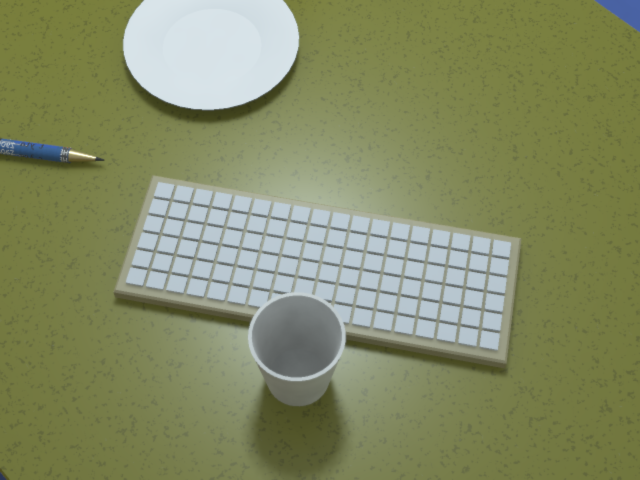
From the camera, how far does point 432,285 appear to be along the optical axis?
975mm

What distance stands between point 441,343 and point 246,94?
1.084 feet

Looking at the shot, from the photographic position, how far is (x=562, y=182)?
105.3 cm

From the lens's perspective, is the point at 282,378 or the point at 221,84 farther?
the point at 221,84

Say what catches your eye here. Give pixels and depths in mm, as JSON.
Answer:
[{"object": "cup", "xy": [297, 346], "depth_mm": 954}]

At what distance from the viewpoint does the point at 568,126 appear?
1087mm

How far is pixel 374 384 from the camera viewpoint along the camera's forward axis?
3.099 ft

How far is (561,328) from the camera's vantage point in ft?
3.193

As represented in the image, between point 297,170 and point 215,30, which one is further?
point 215,30

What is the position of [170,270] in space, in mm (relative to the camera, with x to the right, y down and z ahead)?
(-137, 28, 985)

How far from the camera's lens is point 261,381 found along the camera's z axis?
37.22 inches

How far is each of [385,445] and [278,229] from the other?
0.740 feet

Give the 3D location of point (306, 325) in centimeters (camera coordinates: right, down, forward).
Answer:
(-1.2, 7.4, 92.6)

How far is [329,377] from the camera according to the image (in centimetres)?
89.3

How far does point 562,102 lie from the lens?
1102 mm

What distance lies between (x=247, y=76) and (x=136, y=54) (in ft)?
0.387

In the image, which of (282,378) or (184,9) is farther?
(184,9)

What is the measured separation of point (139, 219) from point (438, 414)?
33.2 cm
